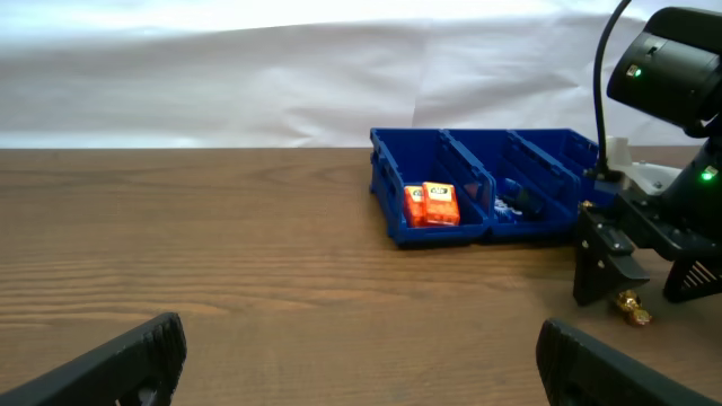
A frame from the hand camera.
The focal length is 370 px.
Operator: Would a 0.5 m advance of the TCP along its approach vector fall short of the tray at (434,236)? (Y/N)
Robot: N
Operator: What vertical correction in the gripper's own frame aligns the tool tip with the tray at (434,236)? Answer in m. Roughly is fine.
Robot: Down: 0.13 m
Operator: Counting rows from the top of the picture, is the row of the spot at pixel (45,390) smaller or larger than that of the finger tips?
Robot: Larger
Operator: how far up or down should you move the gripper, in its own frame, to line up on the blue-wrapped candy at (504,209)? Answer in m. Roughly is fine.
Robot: Down: 0.13 m
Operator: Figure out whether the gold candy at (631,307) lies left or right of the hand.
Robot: Right
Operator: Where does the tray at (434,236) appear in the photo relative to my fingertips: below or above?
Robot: Above
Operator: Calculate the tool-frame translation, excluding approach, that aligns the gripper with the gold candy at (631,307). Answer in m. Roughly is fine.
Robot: Right: 0.24 m / down: 0.15 m
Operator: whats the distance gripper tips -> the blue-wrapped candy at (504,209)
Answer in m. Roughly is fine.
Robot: 0.39 m
